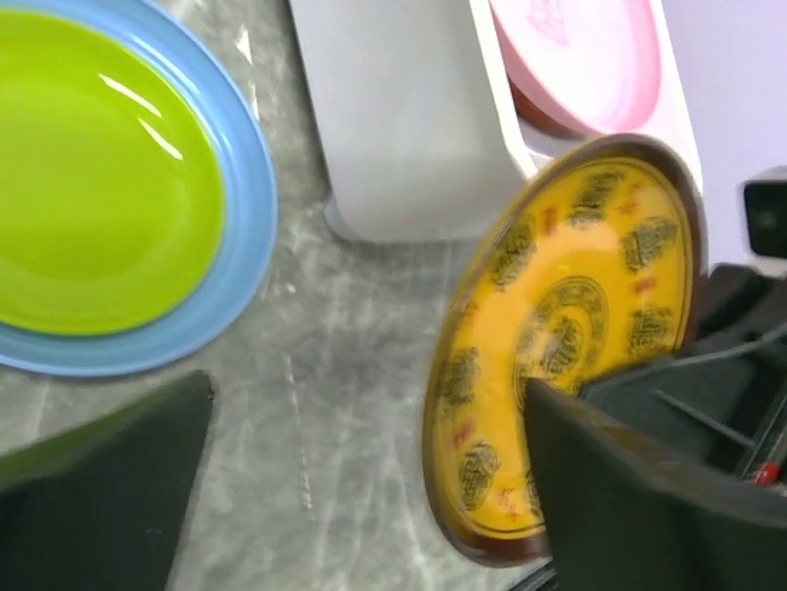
Gripper aimed at the yellow patterned plate @ (579, 287), within 1 inch?
=> No
Tell me the sideways distance I'd have to cover to line up with the green plate @ (81, 196).
=> Left 5.7 inches
What is the lateral distance, with direction, from the gripper tips to the blue plate @ (97, 2)?
=> Left 5.8 inches
In gripper-forward terms, how far away is the pink plate @ (579, 42) from the tips?
=> 11.7 inches
Should the hand be moved left or right to match up with the pink plate @ (579, 42)?
=> Right
